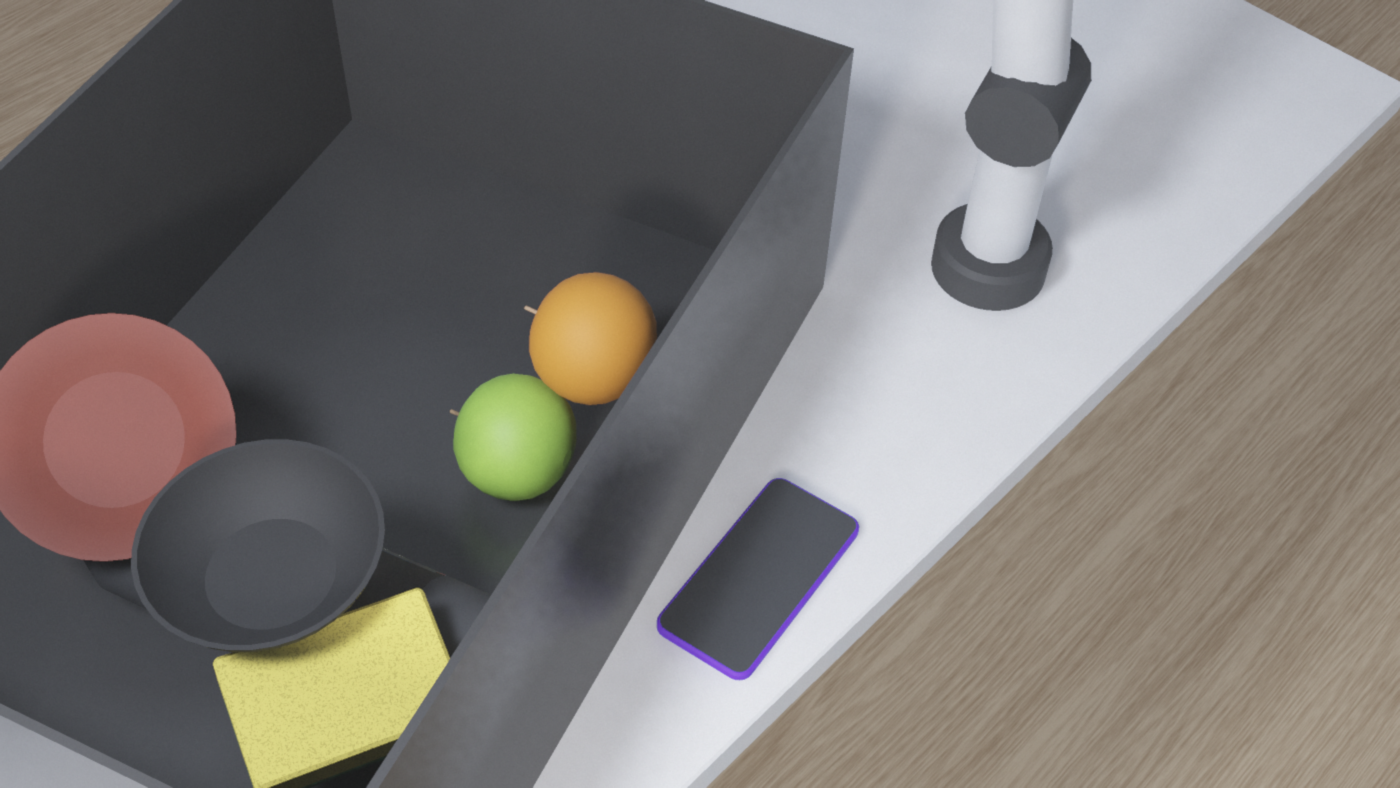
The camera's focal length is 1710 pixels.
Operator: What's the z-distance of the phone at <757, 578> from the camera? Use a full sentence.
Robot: The phone at <757, 578> sits 107 centimeters from the camera.
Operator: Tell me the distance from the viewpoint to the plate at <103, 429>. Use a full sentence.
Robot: The range from the camera to the plate at <103, 429> is 99 centimeters.
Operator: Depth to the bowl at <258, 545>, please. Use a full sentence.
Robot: The depth of the bowl at <258, 545> is 94 centimeters.
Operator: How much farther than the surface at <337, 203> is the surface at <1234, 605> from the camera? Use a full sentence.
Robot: The depth of the surface at <1234, 605> minus the depth of the surface at <337, 203> comes out to 87 centimeters.
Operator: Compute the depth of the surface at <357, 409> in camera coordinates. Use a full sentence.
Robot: From where the picture was taken, the surface at <357, 409> is about 115 centimeters away.
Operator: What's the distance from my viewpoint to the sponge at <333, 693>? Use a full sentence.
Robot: The picture puts the sponge at <333, 693> at a depth of 89 centimeters.
